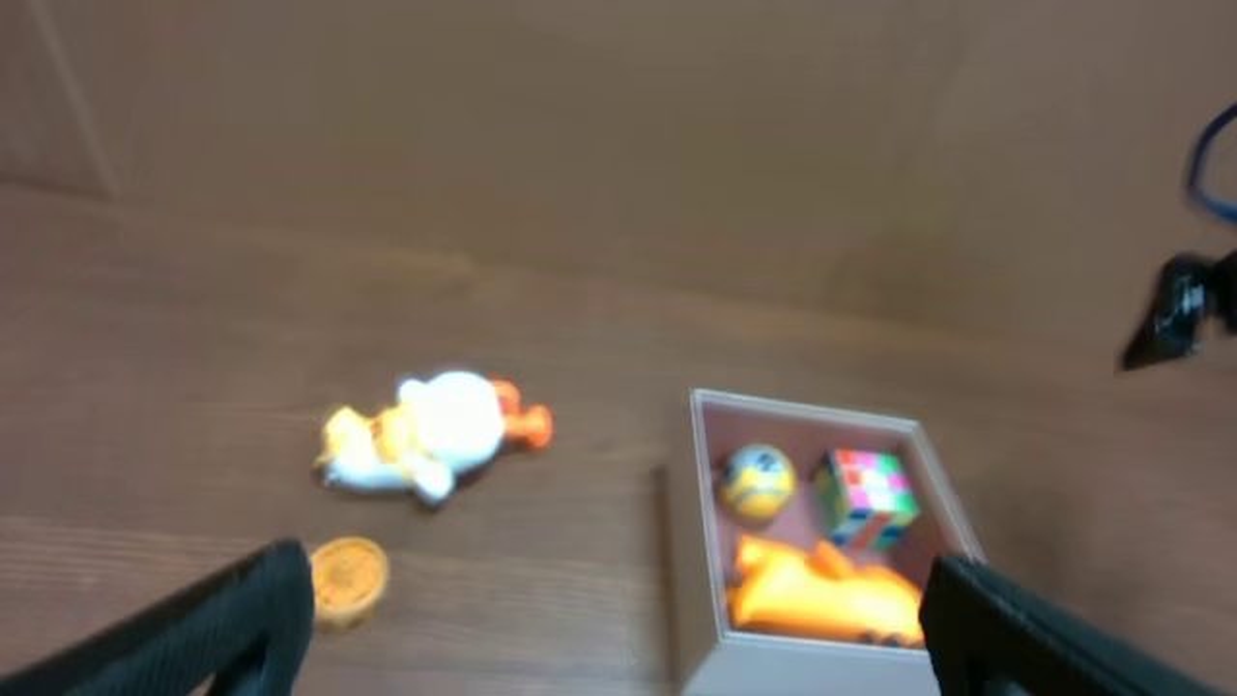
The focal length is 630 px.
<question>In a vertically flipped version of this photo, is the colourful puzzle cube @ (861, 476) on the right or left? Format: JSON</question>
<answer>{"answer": "right"}</answer>
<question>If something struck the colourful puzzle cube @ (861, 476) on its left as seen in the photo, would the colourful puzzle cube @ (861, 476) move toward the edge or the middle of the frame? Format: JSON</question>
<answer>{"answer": "the edge"}</answer>
